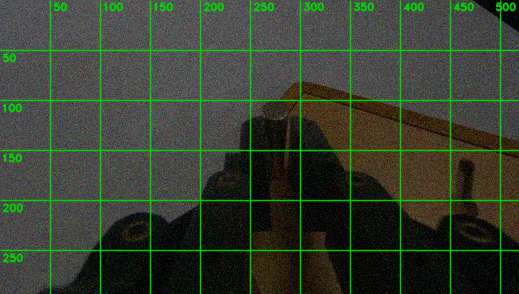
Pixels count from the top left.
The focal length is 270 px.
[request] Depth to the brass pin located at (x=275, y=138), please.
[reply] 9.4 centimeters
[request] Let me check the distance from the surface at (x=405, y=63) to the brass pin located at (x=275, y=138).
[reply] 18.2 centimeters
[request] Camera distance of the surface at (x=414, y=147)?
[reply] 11.8 centimeters
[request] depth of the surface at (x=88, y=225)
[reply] 10.6 centimeters
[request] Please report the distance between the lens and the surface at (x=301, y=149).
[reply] 8.4 centimeters
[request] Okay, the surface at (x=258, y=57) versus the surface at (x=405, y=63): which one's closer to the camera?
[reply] The surface at (x=258, y=57)
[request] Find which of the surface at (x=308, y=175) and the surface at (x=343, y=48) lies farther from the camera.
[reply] The surface at (x=343, y=48)
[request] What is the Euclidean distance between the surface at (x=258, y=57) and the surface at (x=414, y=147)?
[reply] 10.6 centimeters
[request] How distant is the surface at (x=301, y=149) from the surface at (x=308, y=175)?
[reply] 1.0 centimeters
